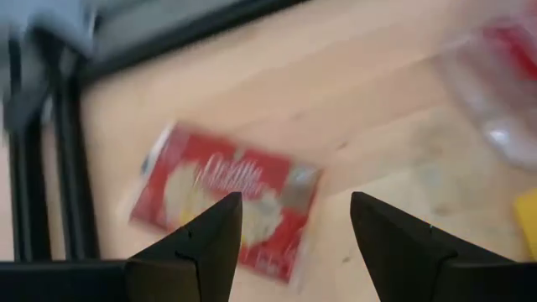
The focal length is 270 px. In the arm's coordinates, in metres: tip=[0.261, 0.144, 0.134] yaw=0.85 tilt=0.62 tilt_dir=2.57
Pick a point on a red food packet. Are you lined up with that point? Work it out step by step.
Red food packet: pixel (202, 167)
Where the gripper would land, going straight down: (300, 215)
Error right in the picture ≈ -0.089 m
Error up in the picture ≈ 0.045 m
Picture right, in the arm's axes = (cos(yaw), sin(yaw)) = (cos(0.85), sin(0.85)) = (0.660, 0.751)
Picture up, in the arm's axes = (-sin(yaw), cos(yaw)) = (-0.751, 0.660)
Move = error right * picture right + error up * picture up = -0.089 * (0.660, 0.751) + 0.045 * (-0.751, 0.660) = (-0.093, -0.037) m
Goal = tip + move = (0.261, 0.144) + (-0.093, -0.037) = (0.168, 0.107) m
Length of the move = sqrt((-0.093)^2 + (-0.037)^2) = 0.100 m
Lined up (within 0.02 m)? 0.100 >= 0.02, so no
